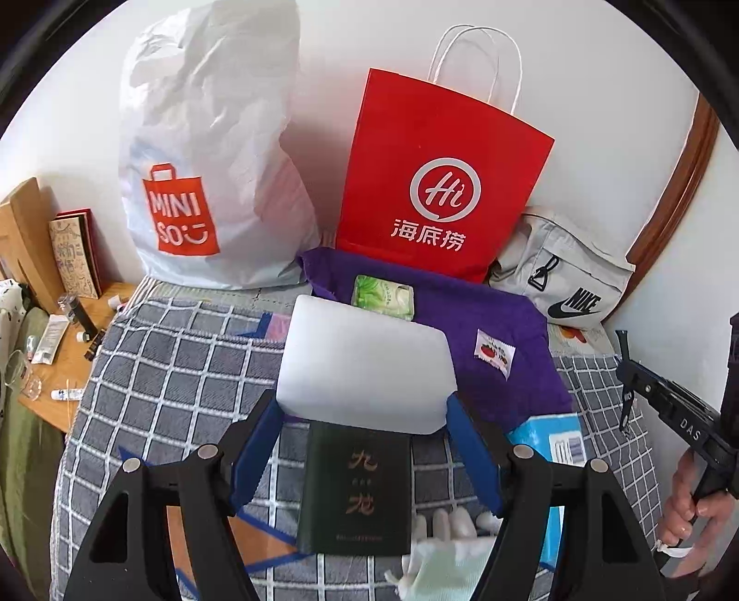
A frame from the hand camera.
The distance from the camera to the white foam block at pixel (365, 364) exceeds that to the spot at (260, 417) by 22 mm.
The distance from the camera to the spot at (400, 550) is 146 mm.
The distance of the spot at (536, 427) from the purple towel at pixel (485, 333) is about 169 mm.
